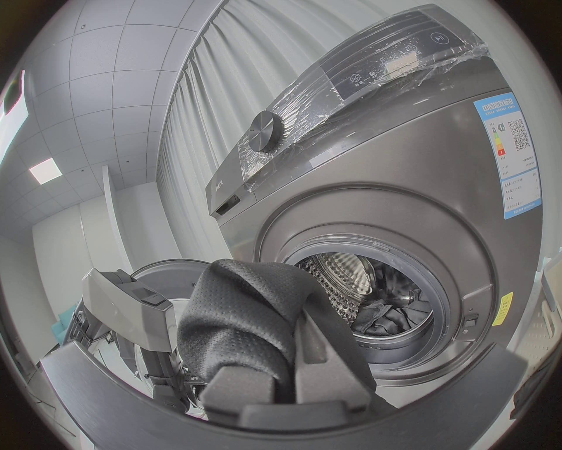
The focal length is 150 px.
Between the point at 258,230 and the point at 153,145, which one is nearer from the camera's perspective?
the point at 258,230

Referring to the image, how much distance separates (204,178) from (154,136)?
6.760 feet

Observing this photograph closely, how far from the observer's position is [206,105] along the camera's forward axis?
1.04 metres

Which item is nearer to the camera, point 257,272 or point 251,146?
point 257,272

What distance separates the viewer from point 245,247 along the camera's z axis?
0.35 m

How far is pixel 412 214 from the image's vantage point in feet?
0.42

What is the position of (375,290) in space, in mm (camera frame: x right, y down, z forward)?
(345, 238, 476)

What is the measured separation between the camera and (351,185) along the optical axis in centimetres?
15.8

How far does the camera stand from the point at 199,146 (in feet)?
4.23

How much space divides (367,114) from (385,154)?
43mm

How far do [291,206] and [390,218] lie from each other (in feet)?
0.45

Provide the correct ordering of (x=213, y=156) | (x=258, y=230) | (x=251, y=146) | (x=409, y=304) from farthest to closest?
1. (x=213, y=156)
2. (x=409, y=304)
3. (x=258, y=230)
4. (x=251, y=146)

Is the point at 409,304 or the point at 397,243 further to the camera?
the point at 409,304

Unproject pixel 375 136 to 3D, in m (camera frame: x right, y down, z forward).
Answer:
(0.090, -0.086, 0.119)

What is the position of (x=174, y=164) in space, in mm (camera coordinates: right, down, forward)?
(-1690, -955, 2003)

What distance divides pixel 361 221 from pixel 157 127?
329.2 cm

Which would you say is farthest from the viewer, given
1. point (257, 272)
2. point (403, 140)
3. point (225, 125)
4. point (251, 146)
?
point (225, 125)

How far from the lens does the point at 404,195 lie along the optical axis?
0.413 feet

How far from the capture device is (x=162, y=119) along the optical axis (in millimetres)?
1807

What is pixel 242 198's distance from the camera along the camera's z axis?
287 millimetres

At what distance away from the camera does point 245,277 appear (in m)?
0.07

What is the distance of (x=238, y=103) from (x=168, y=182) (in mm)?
2589

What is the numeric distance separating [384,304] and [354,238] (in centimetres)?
36.9
